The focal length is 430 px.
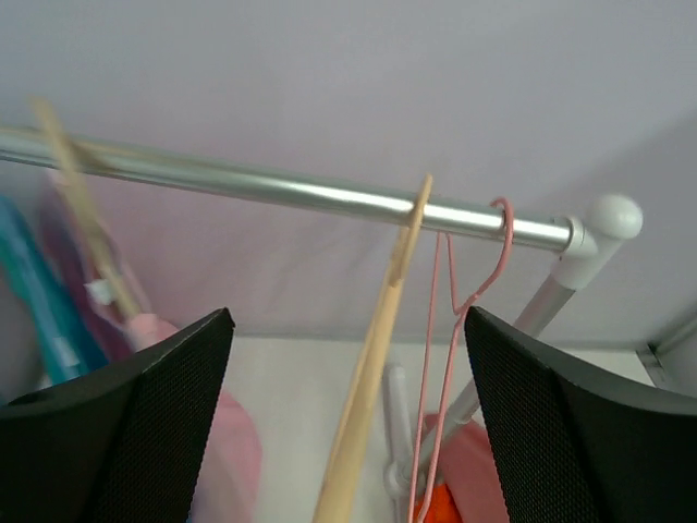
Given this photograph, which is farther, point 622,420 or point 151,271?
point 151,271

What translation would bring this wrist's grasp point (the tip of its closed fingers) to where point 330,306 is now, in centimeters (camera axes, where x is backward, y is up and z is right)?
(-57.1, -5.3, -3.5)

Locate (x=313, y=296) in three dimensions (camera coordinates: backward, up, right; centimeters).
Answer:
(-69.9, -5.2, -6.4)

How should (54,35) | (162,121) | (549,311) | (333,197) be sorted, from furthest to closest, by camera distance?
(162,121), (54,35), (549,311), (333,197)

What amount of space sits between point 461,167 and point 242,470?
511 millimetres

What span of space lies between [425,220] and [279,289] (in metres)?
0.470

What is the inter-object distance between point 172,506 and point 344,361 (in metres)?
0.660

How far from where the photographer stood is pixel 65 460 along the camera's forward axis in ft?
0.208

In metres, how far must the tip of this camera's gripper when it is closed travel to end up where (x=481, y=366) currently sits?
0.048

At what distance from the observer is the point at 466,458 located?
553 mm

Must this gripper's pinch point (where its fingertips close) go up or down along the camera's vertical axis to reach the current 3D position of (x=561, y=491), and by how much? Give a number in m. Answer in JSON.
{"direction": "down", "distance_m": 0.027}

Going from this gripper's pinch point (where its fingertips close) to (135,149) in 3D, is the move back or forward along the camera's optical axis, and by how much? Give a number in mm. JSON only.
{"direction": "forward", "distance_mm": 77}

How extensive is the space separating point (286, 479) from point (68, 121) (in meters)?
0.526

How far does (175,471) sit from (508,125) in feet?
1.654

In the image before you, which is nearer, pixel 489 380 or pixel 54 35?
pixel 489 380

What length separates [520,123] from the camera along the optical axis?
1.637 ft

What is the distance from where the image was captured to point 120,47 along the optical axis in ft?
1.303

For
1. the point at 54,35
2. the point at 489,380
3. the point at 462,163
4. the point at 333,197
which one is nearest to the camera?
the point at 489,380

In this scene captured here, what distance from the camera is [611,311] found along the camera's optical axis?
81.9cm

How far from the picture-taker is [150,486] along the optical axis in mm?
90

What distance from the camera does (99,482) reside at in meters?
0.072

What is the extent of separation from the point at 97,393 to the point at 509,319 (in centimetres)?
81.0

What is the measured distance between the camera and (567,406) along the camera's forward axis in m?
0.079

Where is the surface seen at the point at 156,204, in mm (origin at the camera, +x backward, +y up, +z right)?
(-535, 76, -248)

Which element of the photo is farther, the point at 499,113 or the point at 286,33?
the point at 499,113

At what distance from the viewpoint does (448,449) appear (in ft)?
1.866

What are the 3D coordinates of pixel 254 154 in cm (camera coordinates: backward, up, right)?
(-49.5, 12.9, -11.4)
